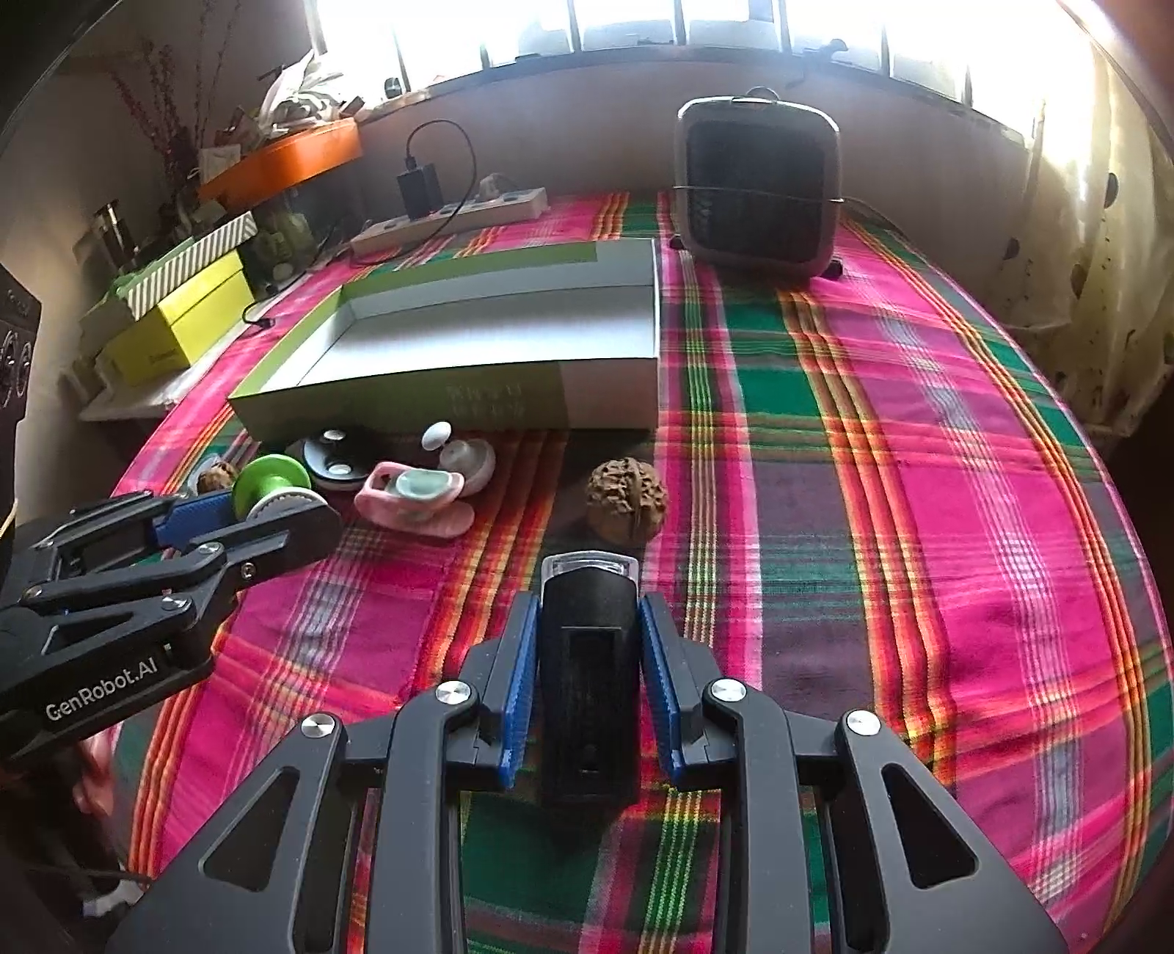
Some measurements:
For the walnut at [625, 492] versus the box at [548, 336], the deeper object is the box.
